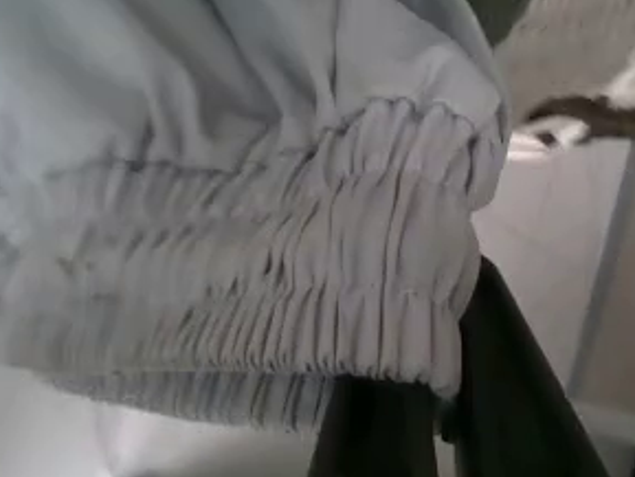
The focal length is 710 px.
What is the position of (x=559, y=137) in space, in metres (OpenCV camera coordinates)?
(0.098, -0.041, 0.285)

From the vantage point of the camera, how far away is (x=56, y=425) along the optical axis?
62.1 centimetres

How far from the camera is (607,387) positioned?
90.6 centimetres

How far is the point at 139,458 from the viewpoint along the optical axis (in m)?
0.660

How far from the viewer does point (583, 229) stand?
95.6cm

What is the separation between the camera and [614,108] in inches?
11.36

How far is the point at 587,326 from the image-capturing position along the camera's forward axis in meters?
0.958

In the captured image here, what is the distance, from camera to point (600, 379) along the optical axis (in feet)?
3.001

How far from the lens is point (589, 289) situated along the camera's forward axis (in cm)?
96.8

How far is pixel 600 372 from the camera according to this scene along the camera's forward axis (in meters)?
0.918

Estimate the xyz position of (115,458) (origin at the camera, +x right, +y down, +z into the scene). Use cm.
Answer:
(-18.5, 20.1, 65.0)

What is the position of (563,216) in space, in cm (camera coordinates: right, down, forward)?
(33.0, -3.0, 93.4)
